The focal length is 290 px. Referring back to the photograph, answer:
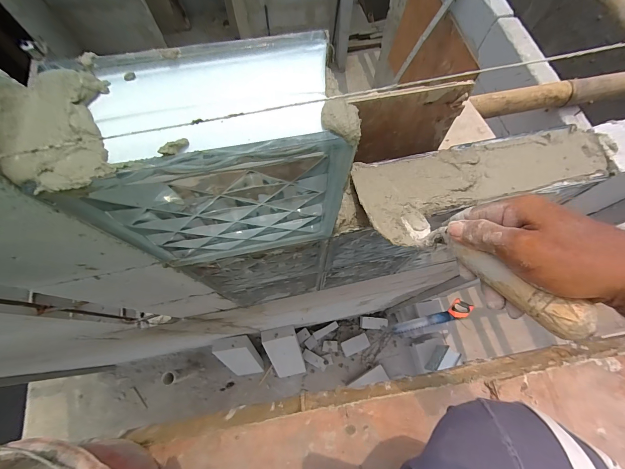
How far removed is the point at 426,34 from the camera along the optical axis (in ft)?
4.791

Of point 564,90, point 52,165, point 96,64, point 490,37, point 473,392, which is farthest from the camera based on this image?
point 490,37

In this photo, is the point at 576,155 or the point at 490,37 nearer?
the point at 576,155

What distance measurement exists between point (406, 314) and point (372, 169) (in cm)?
201.7

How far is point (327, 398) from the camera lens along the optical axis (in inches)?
19.48

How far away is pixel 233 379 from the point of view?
232.7cm

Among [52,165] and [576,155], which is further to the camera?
[576,155]

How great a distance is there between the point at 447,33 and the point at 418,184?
1499mm

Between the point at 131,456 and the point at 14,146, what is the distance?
46.3cm

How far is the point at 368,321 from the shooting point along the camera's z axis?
2378 mm

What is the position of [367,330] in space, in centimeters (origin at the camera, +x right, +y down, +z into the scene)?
(45.5, 79.3, 238.0)

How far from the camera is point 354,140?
169 millimetres

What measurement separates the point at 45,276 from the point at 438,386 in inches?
21.61

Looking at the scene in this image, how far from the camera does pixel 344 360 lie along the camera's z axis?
230.1cm

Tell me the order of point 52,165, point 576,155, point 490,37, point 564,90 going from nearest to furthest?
point 52,165 < point 576,155 < point 564,90 < point 490,37

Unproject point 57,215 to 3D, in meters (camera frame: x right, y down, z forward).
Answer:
(-0.165, -0.012, 0.187)

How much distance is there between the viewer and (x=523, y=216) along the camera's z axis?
0.204 m

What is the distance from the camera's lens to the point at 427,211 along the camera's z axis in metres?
0.359

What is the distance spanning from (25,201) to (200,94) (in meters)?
0.120

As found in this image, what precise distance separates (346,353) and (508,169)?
2.200 meters

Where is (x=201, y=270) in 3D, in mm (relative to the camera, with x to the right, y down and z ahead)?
(-143, 46, 368)

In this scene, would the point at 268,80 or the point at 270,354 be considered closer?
the point at 268,80

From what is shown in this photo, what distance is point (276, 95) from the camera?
0.622 ft
